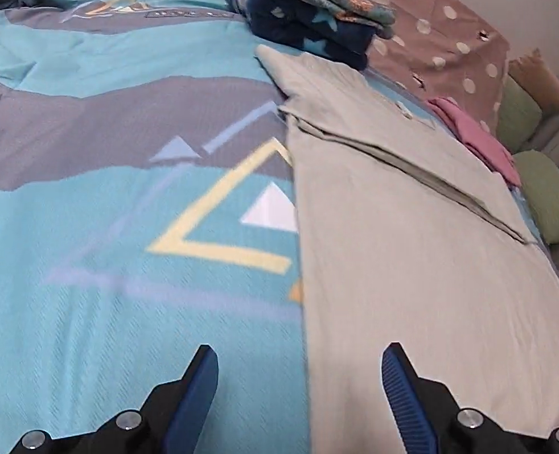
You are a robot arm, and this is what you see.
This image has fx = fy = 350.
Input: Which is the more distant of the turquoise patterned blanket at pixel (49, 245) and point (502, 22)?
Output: Of the turquoise patterned blanket at pixel (49, 245) and point (502, 22), the one with the larger depth is point (502, 22).
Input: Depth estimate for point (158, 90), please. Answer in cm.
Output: Point (158, 90) is at a depth of 31.4 cm.
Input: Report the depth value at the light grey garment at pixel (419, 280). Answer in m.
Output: Measured from the camera, the light grey garment at pixel (419, 280) is 0.219 m away.
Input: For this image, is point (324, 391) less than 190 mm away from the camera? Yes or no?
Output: yes
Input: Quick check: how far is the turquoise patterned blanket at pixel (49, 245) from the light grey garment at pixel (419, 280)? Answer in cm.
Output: The actual distance between the turquoise patterned blanket at pixel (49, 245) and the light grey garment at pixel (419, 280) is close to 22.9 cm.
